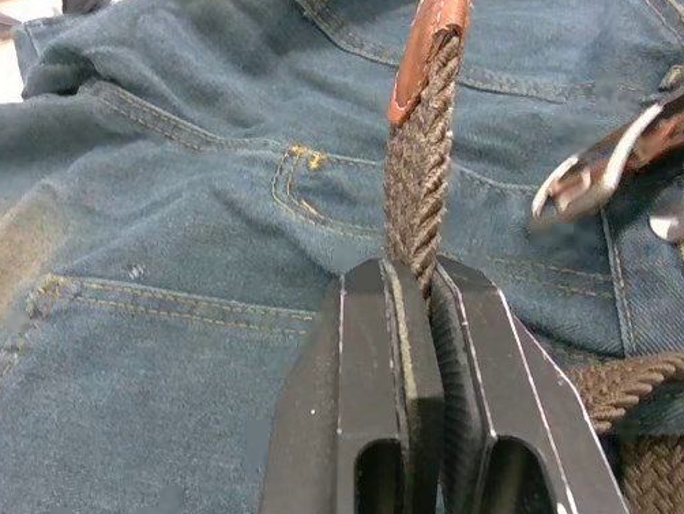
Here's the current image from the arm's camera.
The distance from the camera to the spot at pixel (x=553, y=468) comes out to 0.054m.
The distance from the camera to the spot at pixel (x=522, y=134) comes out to 0.201m.
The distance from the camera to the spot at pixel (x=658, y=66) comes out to 0.208m.
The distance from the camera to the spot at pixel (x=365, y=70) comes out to 0.265m.
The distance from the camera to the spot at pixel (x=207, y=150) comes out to 0.255m.
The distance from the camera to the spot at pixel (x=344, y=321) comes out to 0.071m.
